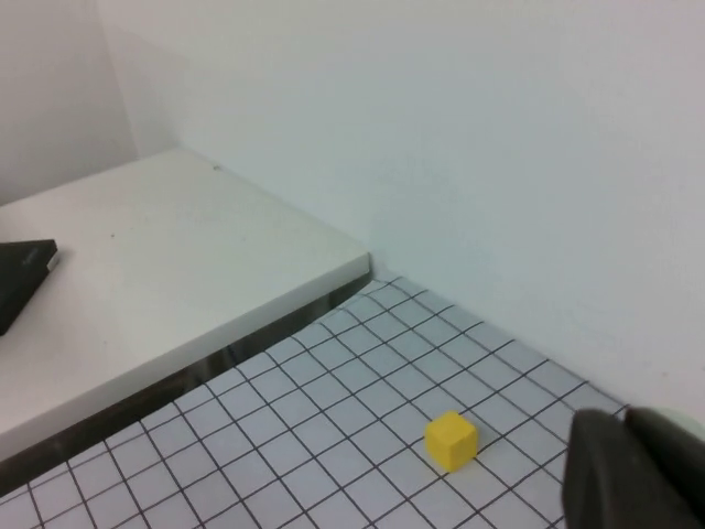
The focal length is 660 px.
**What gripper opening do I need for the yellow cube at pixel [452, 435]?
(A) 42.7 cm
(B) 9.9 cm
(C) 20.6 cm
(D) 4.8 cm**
D

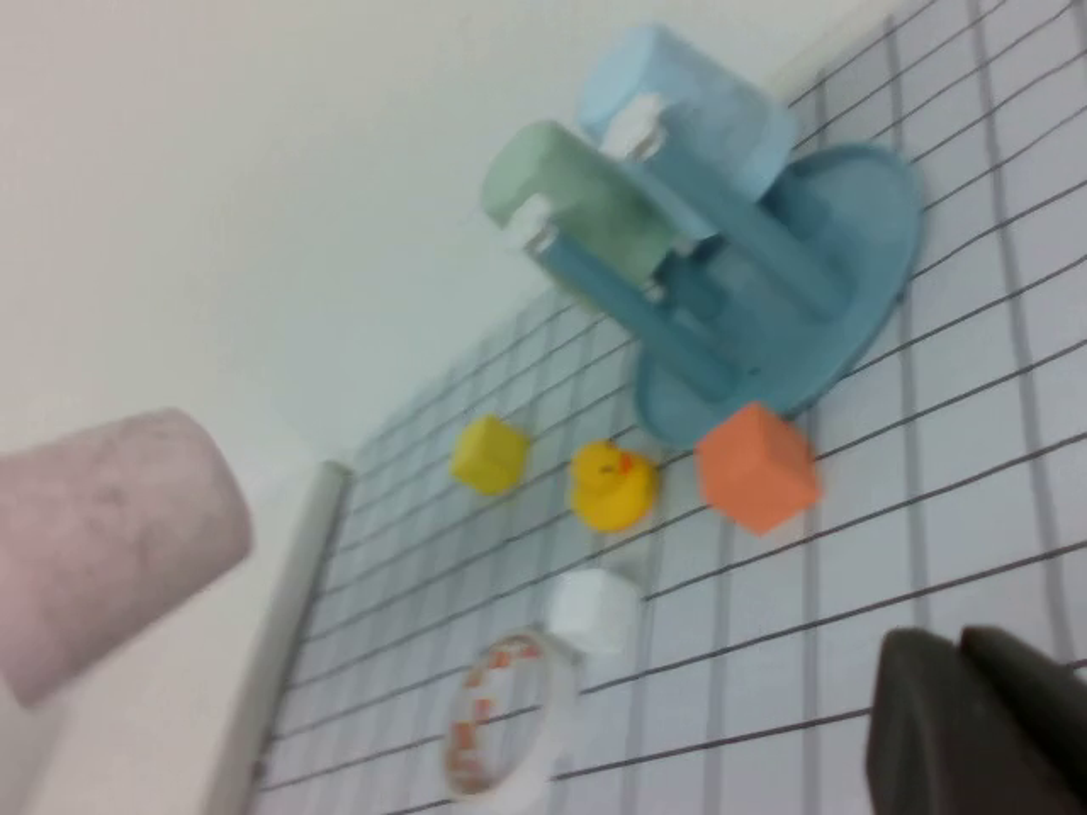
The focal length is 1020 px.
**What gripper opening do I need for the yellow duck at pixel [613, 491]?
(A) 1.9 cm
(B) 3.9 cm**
B

